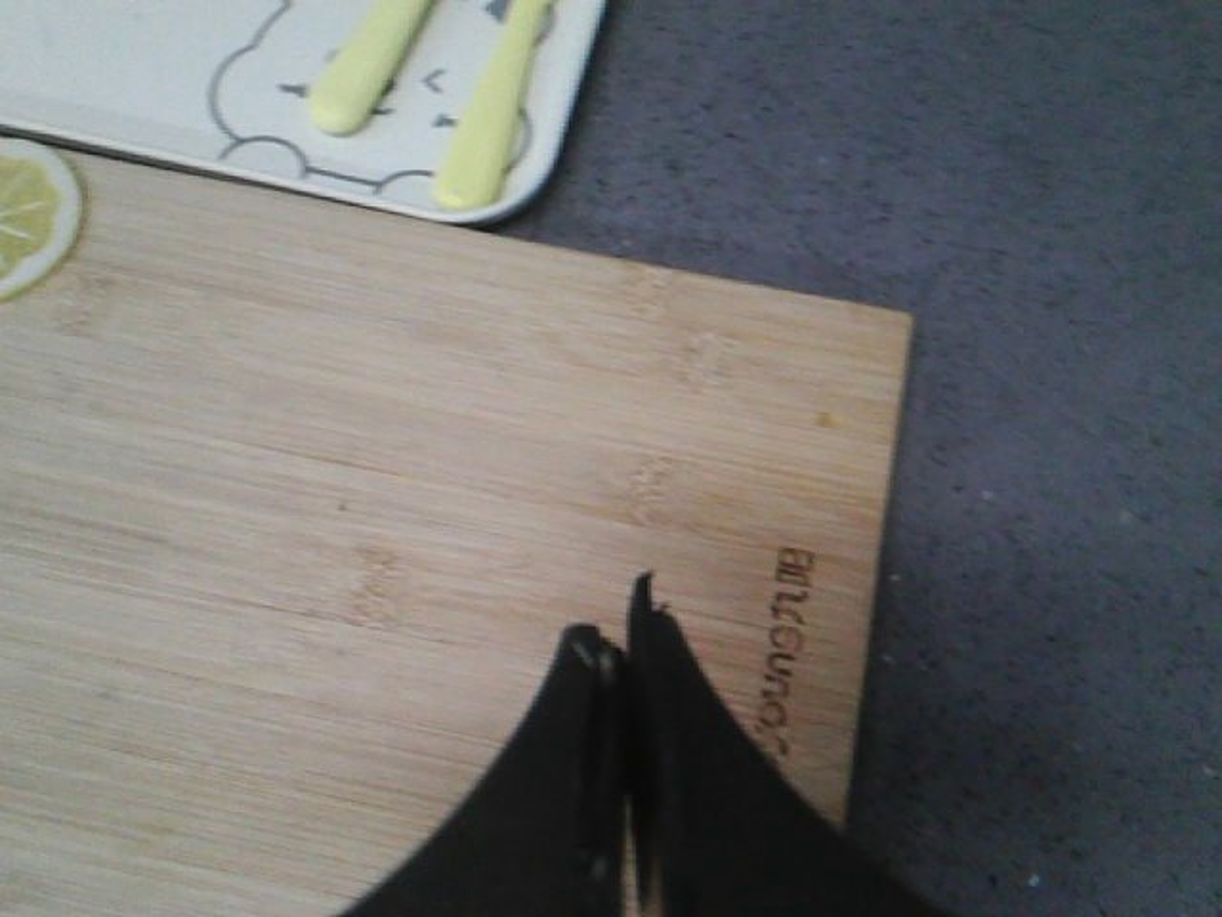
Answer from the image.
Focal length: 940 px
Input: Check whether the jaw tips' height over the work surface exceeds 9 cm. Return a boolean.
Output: True.
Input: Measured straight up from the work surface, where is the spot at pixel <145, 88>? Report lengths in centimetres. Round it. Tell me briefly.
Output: Its height is 0 cm.
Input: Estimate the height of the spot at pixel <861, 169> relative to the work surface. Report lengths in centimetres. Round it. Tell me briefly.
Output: It's 0 cm up.
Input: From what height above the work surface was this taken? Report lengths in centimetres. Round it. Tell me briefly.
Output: The camera is at 29 cm.
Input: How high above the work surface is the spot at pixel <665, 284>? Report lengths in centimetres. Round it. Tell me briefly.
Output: Its height is 2 cm.
